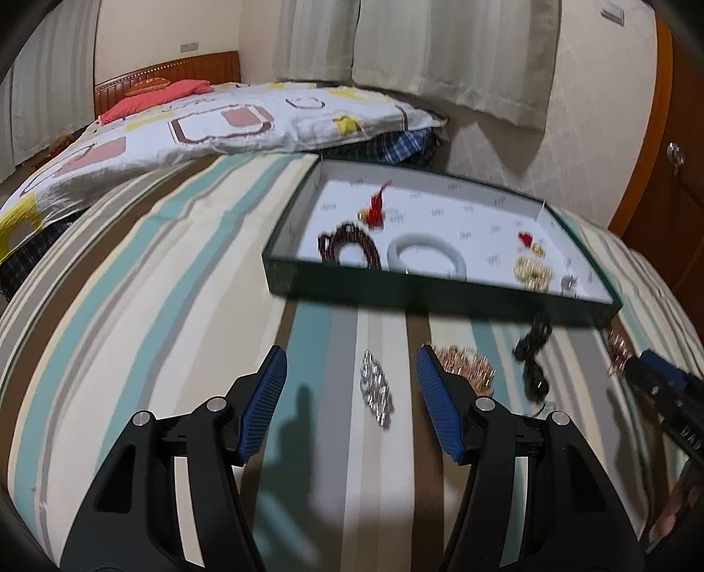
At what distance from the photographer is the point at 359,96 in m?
0.840

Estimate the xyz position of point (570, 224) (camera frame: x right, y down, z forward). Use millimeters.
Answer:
(379, -103, 348)

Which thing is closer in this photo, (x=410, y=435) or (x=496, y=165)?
(x=410, y=435)

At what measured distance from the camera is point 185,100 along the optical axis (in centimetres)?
104.6

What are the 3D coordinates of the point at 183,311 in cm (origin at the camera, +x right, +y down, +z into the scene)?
(-11.9, 2.0, 16.4)

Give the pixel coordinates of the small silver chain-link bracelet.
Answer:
(376,392)

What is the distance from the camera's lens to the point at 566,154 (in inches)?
23.54

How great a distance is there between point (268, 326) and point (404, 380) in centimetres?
9.0

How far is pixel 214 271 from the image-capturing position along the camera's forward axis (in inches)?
7.72

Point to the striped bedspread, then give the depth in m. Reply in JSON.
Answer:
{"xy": [145, 308], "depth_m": 0.161}

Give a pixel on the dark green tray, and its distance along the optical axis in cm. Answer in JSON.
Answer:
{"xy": [396, 290], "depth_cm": 17.3}

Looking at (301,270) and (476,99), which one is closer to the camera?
(301,270)

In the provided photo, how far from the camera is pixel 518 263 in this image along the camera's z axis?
23.5cm

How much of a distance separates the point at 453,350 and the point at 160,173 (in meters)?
0.507

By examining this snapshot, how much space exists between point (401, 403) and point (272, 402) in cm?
8.0

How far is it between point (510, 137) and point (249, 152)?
0.838 meters

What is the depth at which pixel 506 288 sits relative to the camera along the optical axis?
16.3 cm

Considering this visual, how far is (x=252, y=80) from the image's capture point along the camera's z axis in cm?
179.3

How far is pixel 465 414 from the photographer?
0.071 metres
